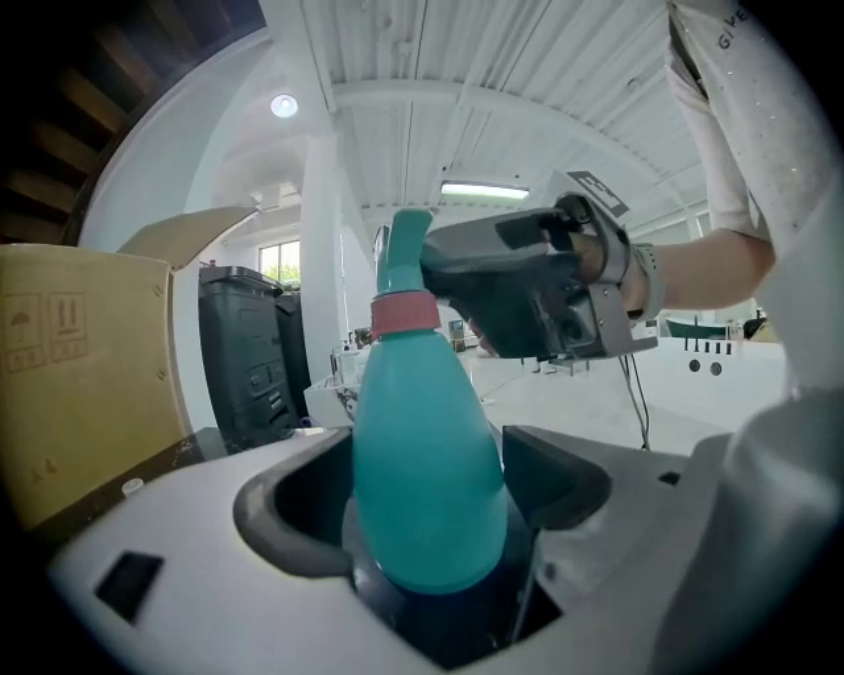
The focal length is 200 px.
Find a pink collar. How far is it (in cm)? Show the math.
Position in the image: (402, 315)
Endpoints: (372, 318), (436, 306)
Size in the image = √((436 − 372)² + (318 − 306)²) = 65 px
Real size ≈ 3.5 cm
Depth = focal length × real size / size in the image = 200 × 3.5 / 65 = 10.8 cm
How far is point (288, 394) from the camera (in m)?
0.945
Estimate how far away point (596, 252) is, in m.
0.105
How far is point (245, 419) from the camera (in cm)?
60.2
